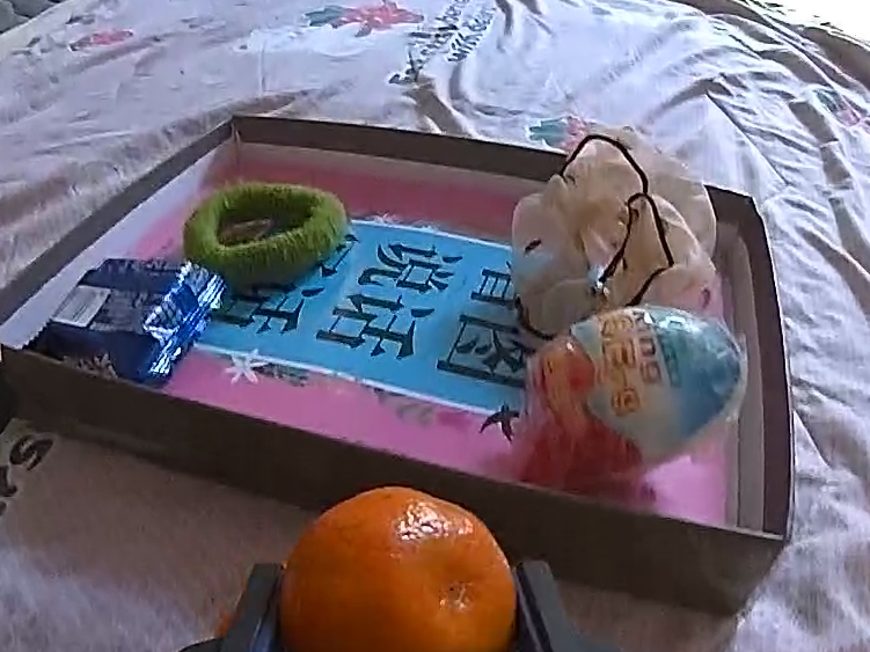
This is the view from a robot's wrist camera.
> Sorting detections by x ascending, would the shallow grey cardboard tray at pixel (600, 543) come before or after an object sitting exactly at the image centre?
After.
> Which side edge, right or left, would the shallow grey cardboard tray at pixel (600, 543) leave the frame through if it took the longest horizontal path out?
Left.
